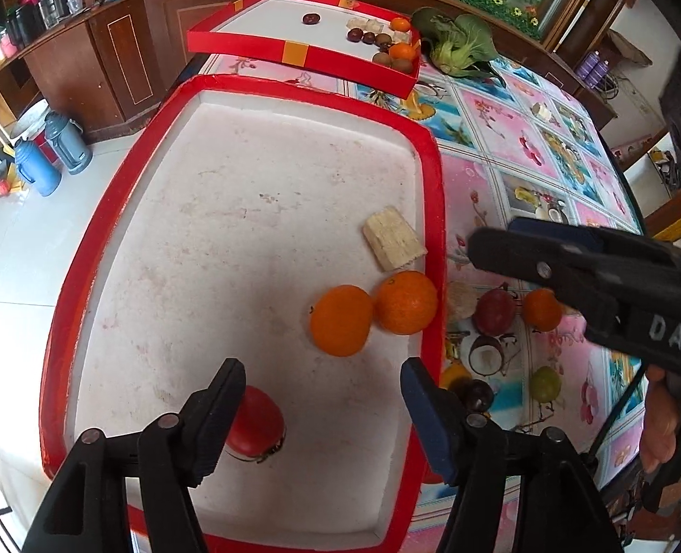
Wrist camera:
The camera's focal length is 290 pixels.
Please tell me whether point <117, 209> or the dark red fruit at <495, 312> is farther from the camera.
The dark red fruit at <495, 312>.

Between point <179, 142> and the red tomato at <255, 423>, what's closest to the camera?
The red tomato at <255, 423> is in front.

For my depth test, please say which of point <543, 259> and point <384, 211> is the farther object.
Point <384, 211> is more distant.

Distance from camera to point <144, 279>: does it exceed 30 centimeters? (Y/N)
N

distance from camera to point <127, 212> in cm?
Maybe 14.6 centimeters.

Work out how far point <345, 442> is from the camera's viewpoint. (in cm)
Depth: 14.2 centimeters.

